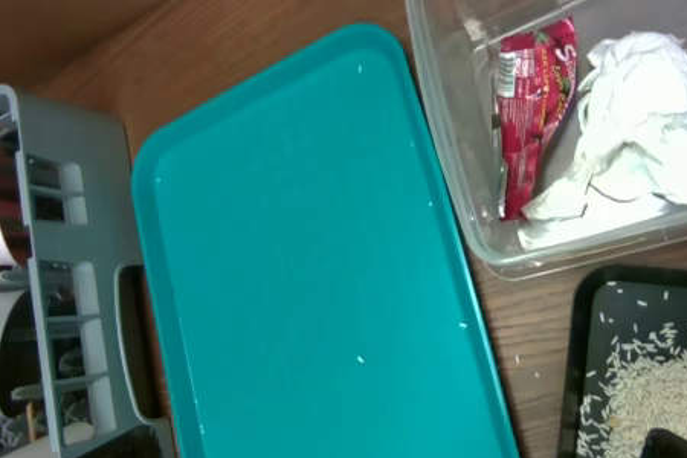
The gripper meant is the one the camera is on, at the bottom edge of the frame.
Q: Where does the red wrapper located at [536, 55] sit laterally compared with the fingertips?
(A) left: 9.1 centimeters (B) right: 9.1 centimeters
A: B
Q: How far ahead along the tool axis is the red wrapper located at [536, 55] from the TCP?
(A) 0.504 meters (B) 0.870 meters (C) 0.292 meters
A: C
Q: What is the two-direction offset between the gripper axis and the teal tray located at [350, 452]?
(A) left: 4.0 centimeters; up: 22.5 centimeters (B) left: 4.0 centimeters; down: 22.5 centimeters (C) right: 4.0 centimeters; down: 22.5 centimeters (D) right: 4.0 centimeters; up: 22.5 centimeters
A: B
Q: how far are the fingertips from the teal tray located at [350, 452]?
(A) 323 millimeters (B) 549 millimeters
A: A
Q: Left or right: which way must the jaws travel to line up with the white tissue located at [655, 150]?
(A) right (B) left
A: A
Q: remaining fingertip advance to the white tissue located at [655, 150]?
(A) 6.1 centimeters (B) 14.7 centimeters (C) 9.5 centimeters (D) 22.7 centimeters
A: D
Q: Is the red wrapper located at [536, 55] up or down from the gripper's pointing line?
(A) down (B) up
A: B
